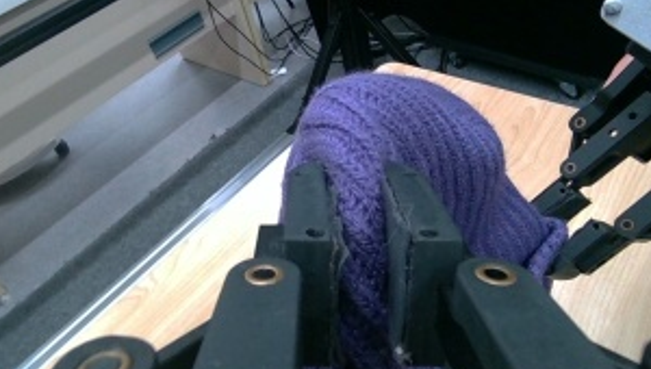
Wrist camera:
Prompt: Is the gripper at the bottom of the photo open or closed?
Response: It is partly open, with its two fingers apart and material between them.

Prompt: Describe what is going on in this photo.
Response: A black gripper has part of a purple knitted item between its fingers above a light wooden table. Another black robot arm or gripper reaches in from the right and touches the item's edge. Behind the table are a grey floor, loose cables and pale furniture.

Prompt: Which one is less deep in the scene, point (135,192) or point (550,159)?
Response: Point (550,159)

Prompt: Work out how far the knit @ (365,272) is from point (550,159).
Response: About 53.0 centimetres

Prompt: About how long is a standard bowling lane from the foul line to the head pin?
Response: It is 60 feet, or about 18.3 metres, long.

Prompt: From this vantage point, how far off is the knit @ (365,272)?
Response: About 9.3 centimetres

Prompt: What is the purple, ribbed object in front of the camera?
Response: It is a soft knitted item that looks like a hat.

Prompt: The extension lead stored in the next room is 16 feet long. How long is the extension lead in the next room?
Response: The extension lead is 16 feet long.

